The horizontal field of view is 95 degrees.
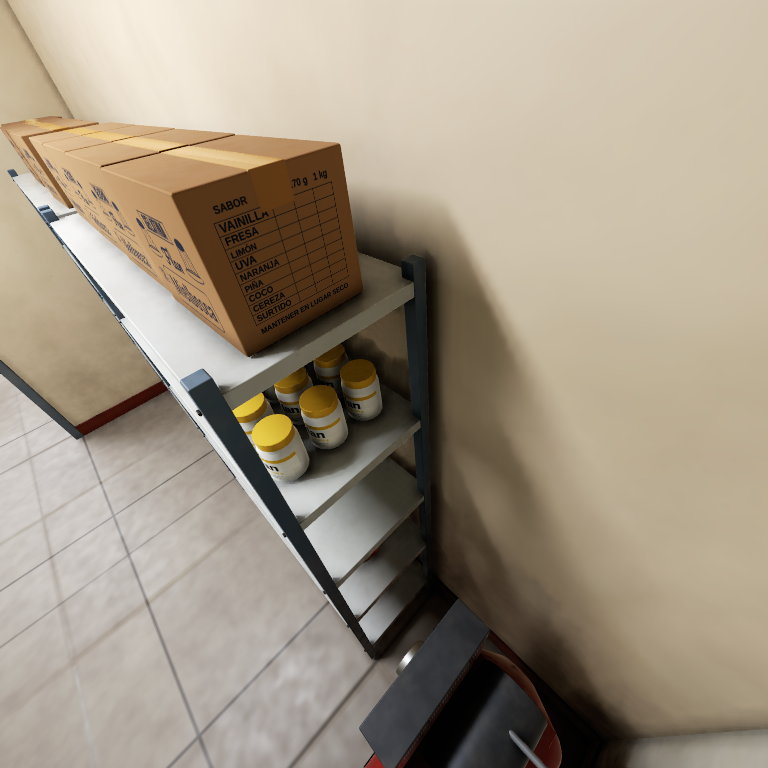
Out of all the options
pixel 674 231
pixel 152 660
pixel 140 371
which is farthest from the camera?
pixel 140 371

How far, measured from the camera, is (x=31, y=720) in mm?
1481

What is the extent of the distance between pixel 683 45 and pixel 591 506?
24.38 inches

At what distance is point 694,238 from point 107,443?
3283 millimetres

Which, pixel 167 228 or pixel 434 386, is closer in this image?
pixel 167 228

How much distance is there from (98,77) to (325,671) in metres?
2.490

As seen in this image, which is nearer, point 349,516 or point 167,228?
point 167,228

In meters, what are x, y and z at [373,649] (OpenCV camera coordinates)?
(-0.043, 1.092, 1.451)

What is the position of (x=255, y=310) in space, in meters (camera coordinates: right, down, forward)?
(-0.164, -0.094, 0.449)

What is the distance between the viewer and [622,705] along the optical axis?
971mm

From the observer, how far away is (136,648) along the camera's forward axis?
163.1 centimetres

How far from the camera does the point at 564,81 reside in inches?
13.48

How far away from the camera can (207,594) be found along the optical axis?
69.60 inches

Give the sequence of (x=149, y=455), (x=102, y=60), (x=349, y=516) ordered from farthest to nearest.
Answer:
(x=149, y=455) → (x=102, y=60) → (x=349, y=516)

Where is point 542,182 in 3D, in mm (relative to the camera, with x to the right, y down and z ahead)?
(182, -231, 405)

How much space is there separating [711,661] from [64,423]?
3.460 metres

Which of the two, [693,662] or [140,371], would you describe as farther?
[140,371]

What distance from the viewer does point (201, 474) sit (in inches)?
90.54

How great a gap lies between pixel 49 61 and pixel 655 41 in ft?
8.520

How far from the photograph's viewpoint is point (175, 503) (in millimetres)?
2163

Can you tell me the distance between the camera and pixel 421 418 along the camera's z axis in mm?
818

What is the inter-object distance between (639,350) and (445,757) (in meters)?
0.895

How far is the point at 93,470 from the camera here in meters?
2.416
